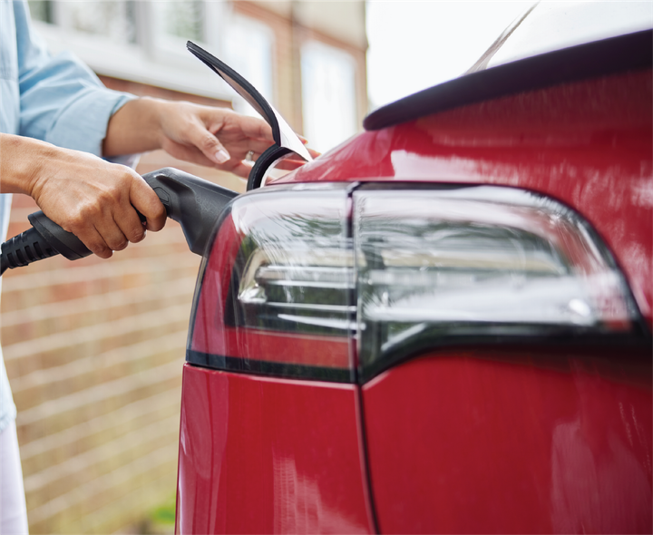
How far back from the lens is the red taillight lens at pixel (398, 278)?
approx. 28.3 in
